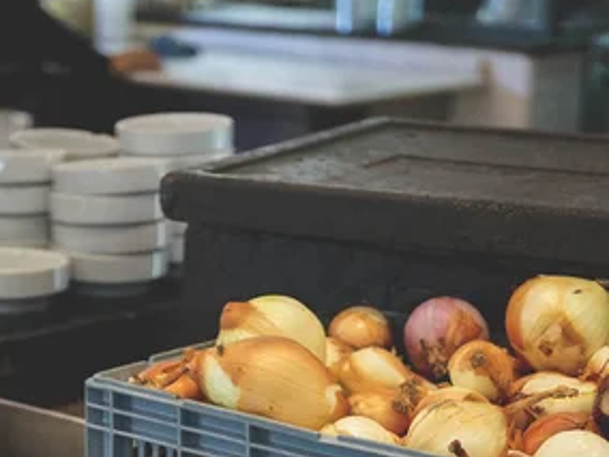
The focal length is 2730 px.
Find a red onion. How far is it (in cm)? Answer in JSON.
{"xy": [440, 333], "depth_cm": 205.3}
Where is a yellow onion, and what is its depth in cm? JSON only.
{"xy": [271, 382], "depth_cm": 189.7}
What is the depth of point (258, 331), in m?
1.97
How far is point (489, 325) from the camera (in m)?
2.14
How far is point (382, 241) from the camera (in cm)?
210.9
